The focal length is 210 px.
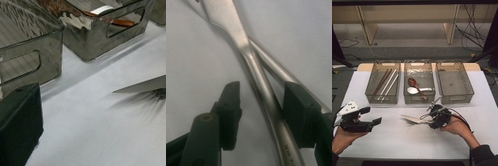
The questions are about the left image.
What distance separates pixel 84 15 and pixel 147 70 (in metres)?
0.128

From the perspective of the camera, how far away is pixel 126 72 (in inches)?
11.86

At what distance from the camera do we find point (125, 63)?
0.313 meters

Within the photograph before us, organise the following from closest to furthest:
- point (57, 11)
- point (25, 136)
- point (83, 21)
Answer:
1. point (25, 136)
2. point (83, 21)
3. point (57, 11)

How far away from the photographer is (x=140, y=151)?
0.223 meters

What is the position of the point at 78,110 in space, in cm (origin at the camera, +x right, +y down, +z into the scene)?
(-0.5, 3.3, 25.2)

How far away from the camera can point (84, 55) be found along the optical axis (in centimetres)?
30.1

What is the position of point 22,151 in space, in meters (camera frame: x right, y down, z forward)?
(-0.023, 0.026, 0.080)

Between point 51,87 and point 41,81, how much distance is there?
16mm

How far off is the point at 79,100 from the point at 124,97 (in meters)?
0.061

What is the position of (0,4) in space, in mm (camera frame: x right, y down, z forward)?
(-143, -138, 372)

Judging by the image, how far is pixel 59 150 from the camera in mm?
219

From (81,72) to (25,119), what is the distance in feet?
0.708

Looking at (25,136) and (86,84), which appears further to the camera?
(86,84)

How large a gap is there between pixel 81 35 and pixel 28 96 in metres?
0.209

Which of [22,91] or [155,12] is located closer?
[22,91]

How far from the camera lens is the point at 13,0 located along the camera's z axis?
31.6cm

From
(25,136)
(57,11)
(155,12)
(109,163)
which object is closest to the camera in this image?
(25,136)

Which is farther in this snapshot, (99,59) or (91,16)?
(99,59)

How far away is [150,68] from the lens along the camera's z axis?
12.20 inches

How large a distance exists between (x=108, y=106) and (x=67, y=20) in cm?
13.3

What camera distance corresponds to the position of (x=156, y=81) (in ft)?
0.891

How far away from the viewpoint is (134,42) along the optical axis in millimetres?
351
